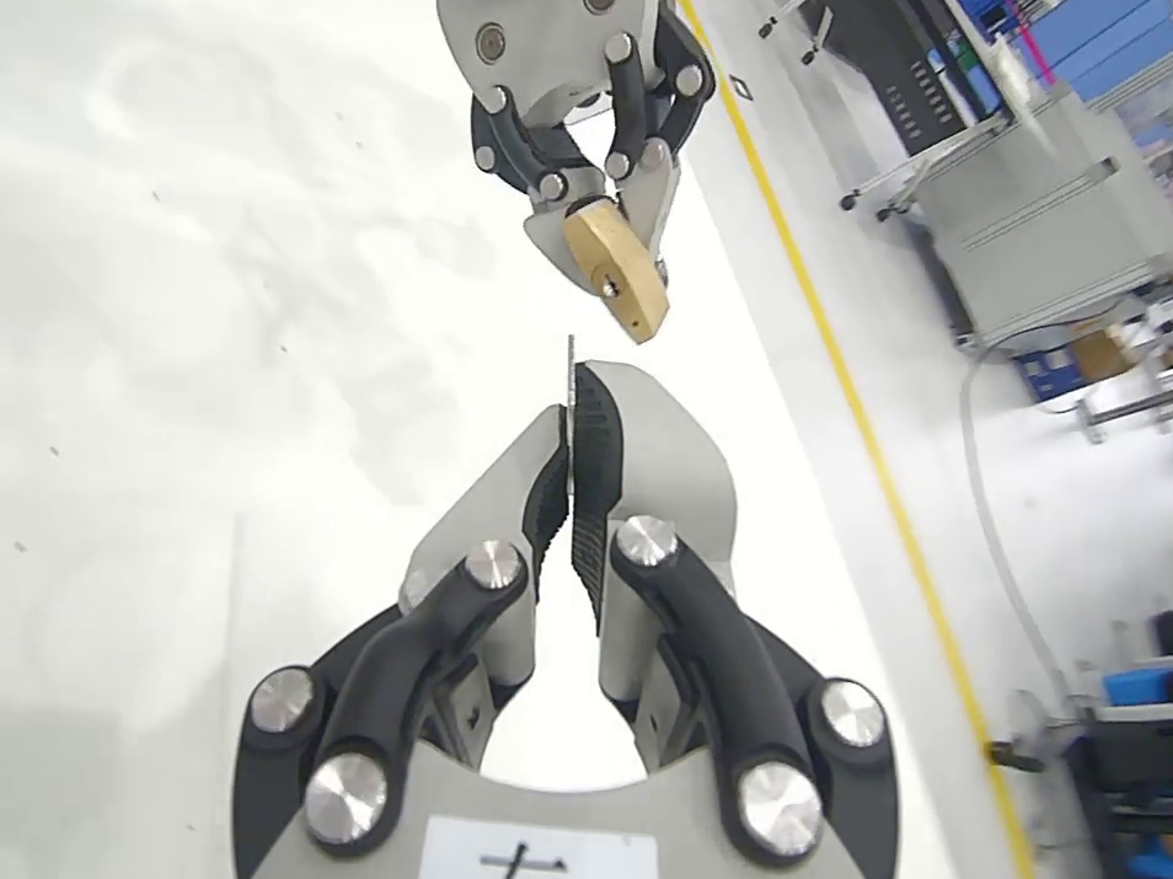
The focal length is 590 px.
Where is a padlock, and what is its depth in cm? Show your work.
Location: (622, 253)
Endpoints: (573, 211), (658, 329)
Span in the image = √((658 - 573)² + (329 - 211)²) = 145 px
True span ≈ 4.8 cm
Distance = focal length × true span / span in the image = 590 × 4.8 / 145 = 19.5 cm
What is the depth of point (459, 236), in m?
0.397
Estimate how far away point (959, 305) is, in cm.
300.8
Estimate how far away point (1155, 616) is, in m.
2.944
